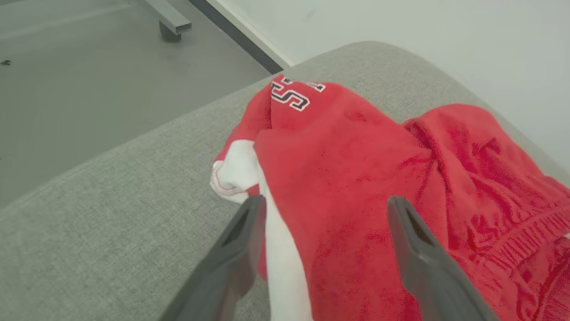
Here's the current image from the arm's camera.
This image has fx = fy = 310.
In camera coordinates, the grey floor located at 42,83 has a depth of 61.5 cm.
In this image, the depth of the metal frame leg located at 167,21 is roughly 72.2 cm.
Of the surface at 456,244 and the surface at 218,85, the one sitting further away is the surface at 218,85.
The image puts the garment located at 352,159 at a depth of 14.5 cm.
